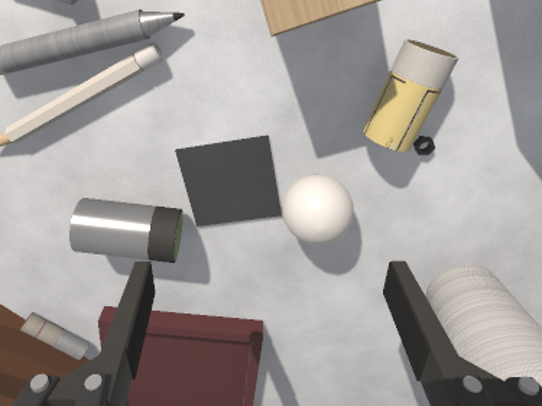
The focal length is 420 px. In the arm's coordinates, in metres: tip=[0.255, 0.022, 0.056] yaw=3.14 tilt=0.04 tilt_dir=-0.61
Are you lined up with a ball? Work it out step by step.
Ball: pixel (317, 210)
Going straight down, the gripper lands at: (265, 164)
Gap right in the picture ≈ 0.027 m
Gap up in the picture ≈ -0.008 m
Picture right, in the arm's axes = (cos(yaw), sin(yaw)) = (cos(3.14), sin(3.14)) = (-1.000, 0.002)
Picture up, in the arm's axes = (-sin(yaw), cos(yaw)) = (-0.002, -1.000)
Move = gap right × picture right + gap up × picture up = 0.027 × (-1.000, 0.002) + (-0.008) × (-0.002, -1.000) = (-0.027, 0.008) m
Goal = tip + move = (0.255, 0.022) + (-0.027, 0.008) = (0.228, 0.030) m
Distance to move = √((-0.027)² + 0.008²) = 0.028 m
Lined up (within 0.02 m)? 0.028 ≥ 0.02, so no
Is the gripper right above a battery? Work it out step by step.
Battery: pixel (409, 94)
Going straight down, the gripper lands at: (265, 164)
Gap right in the picture ≈ 0.067 m
Gap up in the picture ≈ 0.051 m
Picture right, in the arm's axes = (cos(yaw), sin(yaw)) = (cos(3.14), sin(3.14)) = (-1.000, 0.002)
Picture up, in the arm's axes = (-sin(yaw), cos(yaw)) = (-0.002, -1.000)
Move = gap right × picture right + gap up × picture up = 0.067 × (-1.000, 0.002) + 0.051 × (-0.002, -1.000) = (-0.067, -0.051) m
Goal = tip + move = (0.255, 0.022) + (-0.067, -0.051) = (0.188, -0.029) m
Distance to move = √((-0.067)² + (-0.051)²) = 0.084 m
Lined up (within 0.02 m)? 0.084 ≥ 0.02, so no
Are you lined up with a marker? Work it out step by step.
Marker: pixel (74, 41)
Going straight down, the gripper lands at: (265, 164)
Gap right in the picture ≈ -0.095 m
Gap up in the picture ≈ 0.074 m
Picture right, in the arm's axes = (cos(yaw), sin(yaw)) = (cos(3.14), sin(3.14)) = (-1.000, 0.002)
Picture up, in the arm's axes = (-sin(yaw), cos(yaw)) = (-0.002, -1.000)
Move = gap right × picture right + gap up × picture up = -0.095 × (-1.000, 0.002) + 0.074 × (-0.002, -1.000) = (0.095, -0.074) m
Goal = tip + move = (0.255, 0.022) + (0.095, -0.074) = (0.350, -0.052) m
Distance to move = √(0.095² + (-0.074)²) = 0.120 m
Lined up (within 0.02 m)? 0.120 ≥ 0.02, so no
